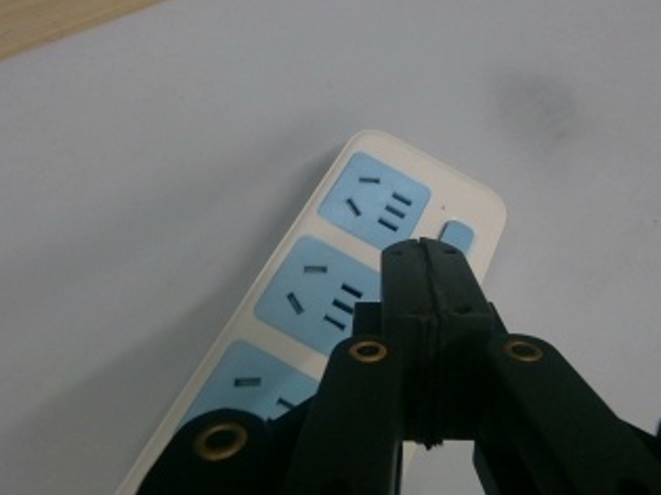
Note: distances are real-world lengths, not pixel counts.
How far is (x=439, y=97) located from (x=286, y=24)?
0.09 metres

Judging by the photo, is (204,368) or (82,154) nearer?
(204,368)

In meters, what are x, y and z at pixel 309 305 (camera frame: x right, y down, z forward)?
(-0.006, 0.019, 0.151)

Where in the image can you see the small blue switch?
[456,238]

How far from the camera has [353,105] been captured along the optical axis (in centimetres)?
22.5

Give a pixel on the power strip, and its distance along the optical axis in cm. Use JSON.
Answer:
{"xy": [313, 288], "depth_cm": 15.4}

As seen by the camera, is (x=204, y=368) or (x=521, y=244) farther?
(x=521, y=244)

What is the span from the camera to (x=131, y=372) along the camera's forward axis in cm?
16.7

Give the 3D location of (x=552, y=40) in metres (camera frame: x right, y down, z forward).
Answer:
(0.134, -0.125, 0.261)

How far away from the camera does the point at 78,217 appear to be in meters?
0.19

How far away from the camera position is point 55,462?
155 mm

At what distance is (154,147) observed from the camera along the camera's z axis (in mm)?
203

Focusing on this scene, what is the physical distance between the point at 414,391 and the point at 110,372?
0.13 m

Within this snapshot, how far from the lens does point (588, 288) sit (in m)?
0.20

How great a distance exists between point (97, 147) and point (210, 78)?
2.35 inches

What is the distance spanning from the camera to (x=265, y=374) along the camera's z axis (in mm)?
141

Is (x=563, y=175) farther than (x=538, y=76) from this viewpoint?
No

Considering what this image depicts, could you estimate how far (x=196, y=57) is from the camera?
8.87 inches

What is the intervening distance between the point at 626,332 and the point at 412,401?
168 millimetres
